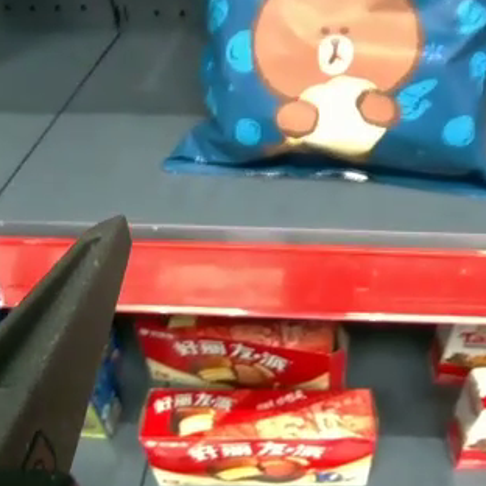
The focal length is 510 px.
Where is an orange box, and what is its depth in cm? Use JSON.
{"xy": [251, 436], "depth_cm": 51.4}
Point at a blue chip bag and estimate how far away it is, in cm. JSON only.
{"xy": [351, 50], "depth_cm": 26.1}
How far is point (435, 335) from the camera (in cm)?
66.8
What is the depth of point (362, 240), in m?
0.28
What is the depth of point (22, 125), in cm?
36.2
